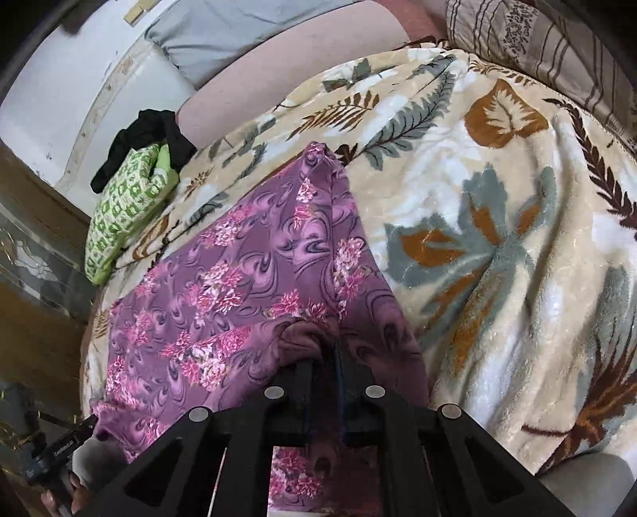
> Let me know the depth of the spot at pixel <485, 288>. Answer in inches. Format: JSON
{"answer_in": 4.1}
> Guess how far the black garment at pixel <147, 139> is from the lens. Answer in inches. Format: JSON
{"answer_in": 20.2}
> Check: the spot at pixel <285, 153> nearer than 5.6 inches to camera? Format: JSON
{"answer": false}
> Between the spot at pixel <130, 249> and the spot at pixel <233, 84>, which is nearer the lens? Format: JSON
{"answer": "spot at pixel <233, 84>"}
